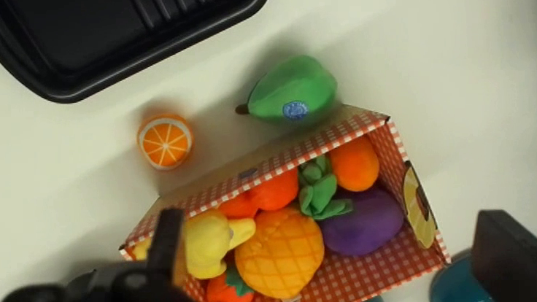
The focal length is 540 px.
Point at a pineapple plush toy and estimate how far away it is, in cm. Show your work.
Pixel: (277, 258)
Edge pixels: (256, 291), (304, 215)
Span in the image = √((304 − 256)² + (291 − 215)²) = 90 px
Actual span ≈ 9.2 cm
Distance from the camera = focal length × actual span / span in the image = 540 × 9.2 / 90 = 55.2 cm
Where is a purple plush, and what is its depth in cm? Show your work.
Pixel: (358, 231)
Edge pixels: (331, 249), (393, 198)
Span in the image = √((393 − 331)² + (249 − 198)²) = 80 px
Actual span ≈ 8.1 cm
Distance from the camera = focal length × actual span / span in the image = 540 × 8.1 / 80 = 54.7 cm
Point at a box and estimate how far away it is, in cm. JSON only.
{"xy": [352, 279], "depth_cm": 54.8}
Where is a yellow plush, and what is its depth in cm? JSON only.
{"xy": [212, 235], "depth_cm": 46.9}
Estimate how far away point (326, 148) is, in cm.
45.1
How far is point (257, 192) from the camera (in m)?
0.511
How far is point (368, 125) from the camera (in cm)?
44.5
